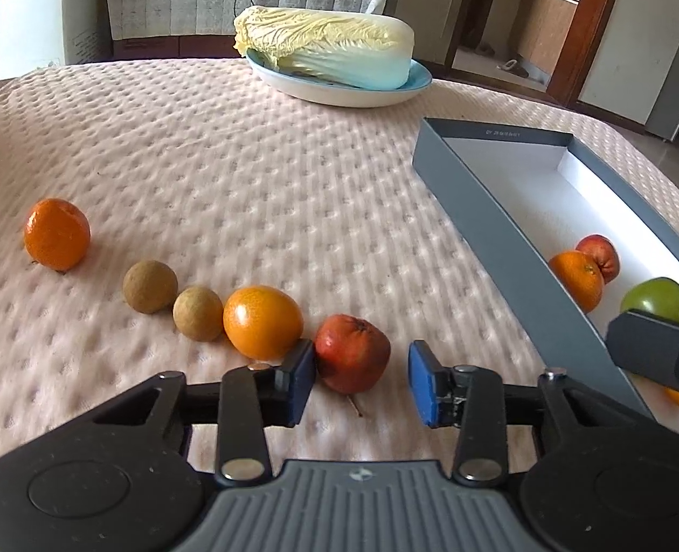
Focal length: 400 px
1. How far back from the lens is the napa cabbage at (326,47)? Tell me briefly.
About 35.5 cm.
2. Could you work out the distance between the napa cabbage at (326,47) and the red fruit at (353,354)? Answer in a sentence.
That's roughly 33.3 cm.
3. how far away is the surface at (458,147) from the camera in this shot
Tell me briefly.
29.8 cm or so.
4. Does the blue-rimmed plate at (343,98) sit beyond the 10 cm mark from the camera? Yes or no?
Yes
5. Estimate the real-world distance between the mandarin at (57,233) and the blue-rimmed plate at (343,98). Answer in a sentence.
I get 26.8 cm.
